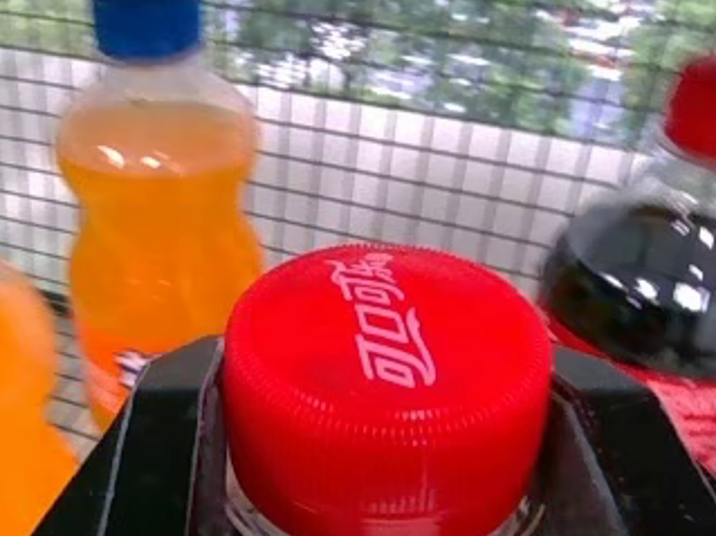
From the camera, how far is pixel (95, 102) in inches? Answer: 9
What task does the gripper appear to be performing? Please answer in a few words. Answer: Gripping a bottle by its top
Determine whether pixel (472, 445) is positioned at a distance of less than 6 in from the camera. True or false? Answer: true
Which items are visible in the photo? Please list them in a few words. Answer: Soft drink bottles, gripper fingers, wire mesh, trees
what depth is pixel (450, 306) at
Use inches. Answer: 3
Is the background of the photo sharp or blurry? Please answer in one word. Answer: Blurry
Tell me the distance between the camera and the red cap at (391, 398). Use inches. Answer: 3
